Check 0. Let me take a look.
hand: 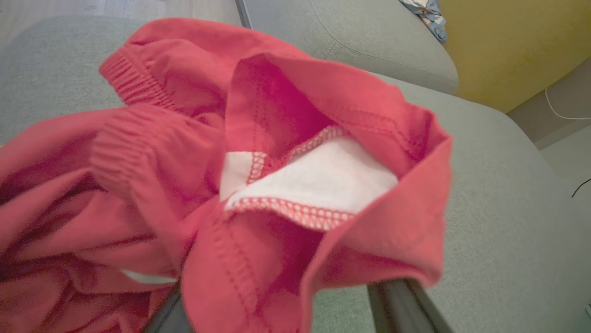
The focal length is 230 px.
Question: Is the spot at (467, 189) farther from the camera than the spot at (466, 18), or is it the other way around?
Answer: The spot at (466, 18).

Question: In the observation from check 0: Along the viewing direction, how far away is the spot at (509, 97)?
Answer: 71.5cm.

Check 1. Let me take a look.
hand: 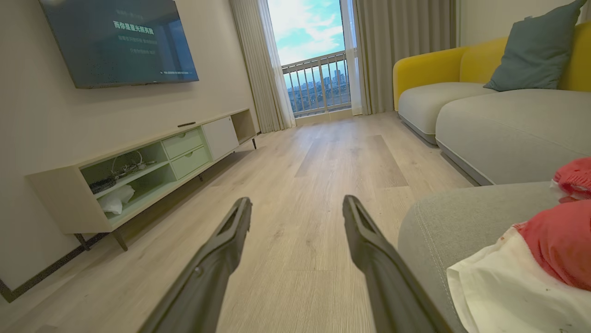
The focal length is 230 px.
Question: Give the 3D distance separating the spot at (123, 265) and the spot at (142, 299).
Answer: 34.9cm.

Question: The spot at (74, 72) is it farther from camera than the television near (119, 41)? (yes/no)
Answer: No.

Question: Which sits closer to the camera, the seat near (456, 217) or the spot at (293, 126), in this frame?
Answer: The seat near (456, 217).

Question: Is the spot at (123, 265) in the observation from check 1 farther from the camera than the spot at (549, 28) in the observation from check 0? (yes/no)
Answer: Yes.

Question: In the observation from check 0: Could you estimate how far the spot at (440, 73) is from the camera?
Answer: 65.8cm.

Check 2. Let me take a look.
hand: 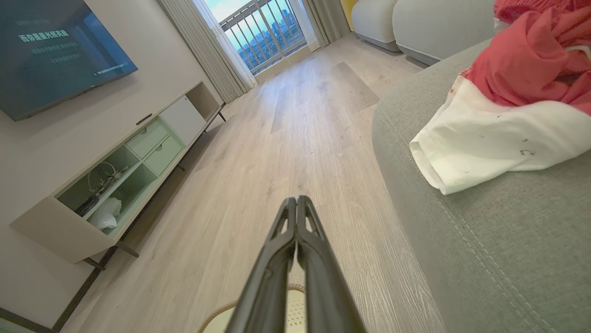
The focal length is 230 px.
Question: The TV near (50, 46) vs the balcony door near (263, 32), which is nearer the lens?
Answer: The TV.

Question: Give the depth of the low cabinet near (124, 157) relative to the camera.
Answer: 143.1cm.

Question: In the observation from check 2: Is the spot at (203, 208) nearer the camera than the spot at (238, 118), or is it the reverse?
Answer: The spot at (203, 208).

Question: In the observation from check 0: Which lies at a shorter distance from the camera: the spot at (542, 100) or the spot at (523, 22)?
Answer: The spot at (523, 22).

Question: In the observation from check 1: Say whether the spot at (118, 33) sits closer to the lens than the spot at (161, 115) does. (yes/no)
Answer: Yes.

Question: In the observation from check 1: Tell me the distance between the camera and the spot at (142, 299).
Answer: 85.2cm.

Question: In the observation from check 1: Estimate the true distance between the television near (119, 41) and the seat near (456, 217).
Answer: 204.2cm.

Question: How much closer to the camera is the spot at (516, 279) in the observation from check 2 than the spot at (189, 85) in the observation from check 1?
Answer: 211.8cm.

